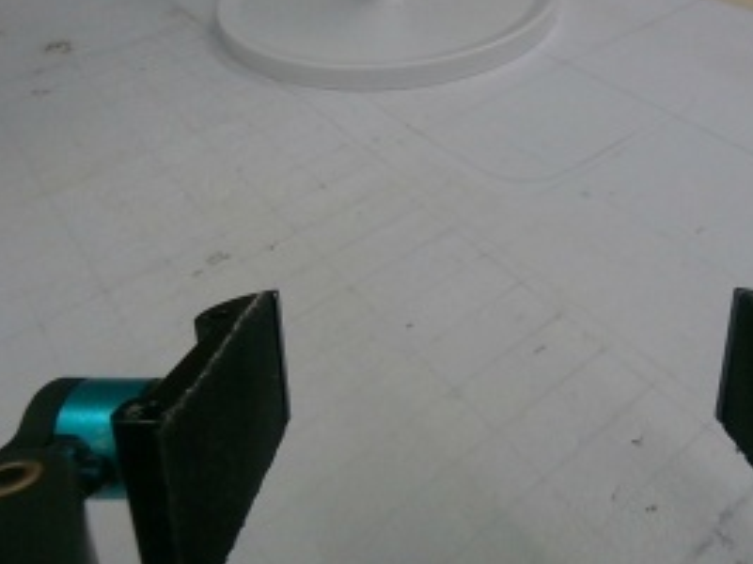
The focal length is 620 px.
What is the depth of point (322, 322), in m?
0.211
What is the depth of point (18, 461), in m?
0.064
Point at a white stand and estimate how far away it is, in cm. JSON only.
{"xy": [328, 26], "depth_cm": 34.9}
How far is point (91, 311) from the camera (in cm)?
22.0
